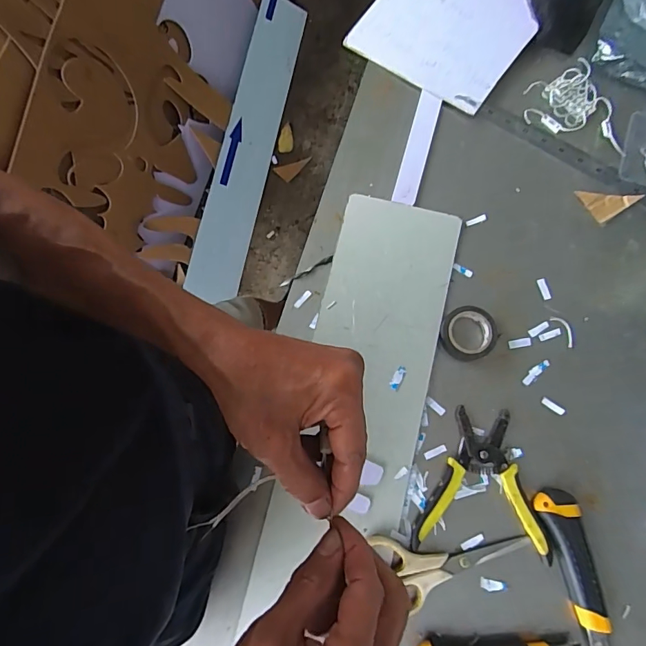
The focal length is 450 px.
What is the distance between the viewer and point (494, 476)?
484 millimetres

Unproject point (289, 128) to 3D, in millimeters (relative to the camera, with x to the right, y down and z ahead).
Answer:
(-107, -620, 1426)

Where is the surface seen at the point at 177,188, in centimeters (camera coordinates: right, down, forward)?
(-41.1, -38.0, 126.3)

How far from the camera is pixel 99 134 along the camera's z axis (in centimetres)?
99.8

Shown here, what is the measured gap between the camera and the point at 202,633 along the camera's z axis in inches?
19.45

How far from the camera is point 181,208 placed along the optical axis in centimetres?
127.9

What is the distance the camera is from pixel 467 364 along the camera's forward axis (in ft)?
1.672

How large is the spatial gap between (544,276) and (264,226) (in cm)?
97.2

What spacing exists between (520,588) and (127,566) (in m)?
0.395

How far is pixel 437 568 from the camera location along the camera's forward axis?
1.492 feet

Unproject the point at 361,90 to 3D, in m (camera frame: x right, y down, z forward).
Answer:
(0.052, -0.312, 0.599)

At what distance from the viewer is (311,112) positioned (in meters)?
1.483

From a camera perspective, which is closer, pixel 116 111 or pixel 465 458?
pixel 465 458

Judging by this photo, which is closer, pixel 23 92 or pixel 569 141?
pixel 569 141

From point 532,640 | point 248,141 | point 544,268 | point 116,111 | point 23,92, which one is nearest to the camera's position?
point 532,640

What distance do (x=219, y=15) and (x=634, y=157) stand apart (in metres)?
1.386

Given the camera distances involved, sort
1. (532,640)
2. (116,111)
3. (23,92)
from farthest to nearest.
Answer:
(116,111) → (23,92) → (532,640)

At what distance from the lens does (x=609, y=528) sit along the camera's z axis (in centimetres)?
47.2

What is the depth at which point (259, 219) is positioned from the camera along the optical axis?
136.9 cm

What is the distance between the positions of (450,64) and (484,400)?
427 mm

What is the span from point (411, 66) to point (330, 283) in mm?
309

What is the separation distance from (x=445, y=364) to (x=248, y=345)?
313 millimetres

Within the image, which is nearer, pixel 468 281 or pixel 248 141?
pixel 468 281
